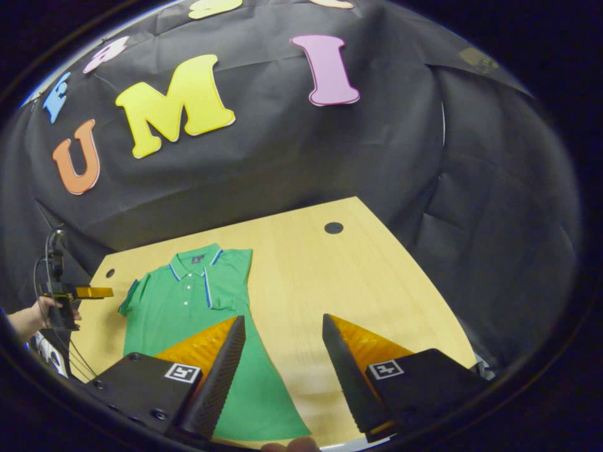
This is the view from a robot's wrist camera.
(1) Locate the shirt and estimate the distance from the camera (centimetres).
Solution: (x=177, y=313), 35.8 cm
